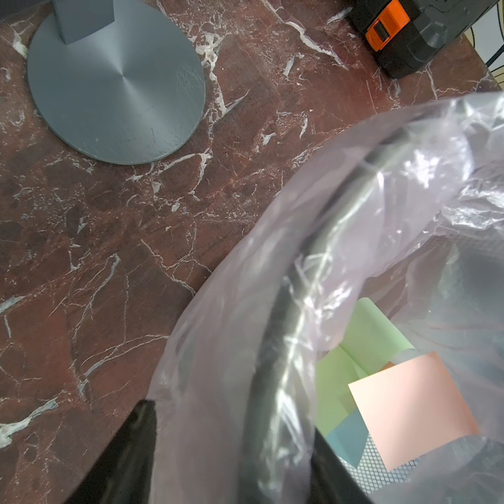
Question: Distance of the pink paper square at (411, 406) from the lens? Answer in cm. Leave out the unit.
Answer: 20.4

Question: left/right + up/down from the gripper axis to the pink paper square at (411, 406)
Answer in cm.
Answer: right by 14.2, down by 9.8

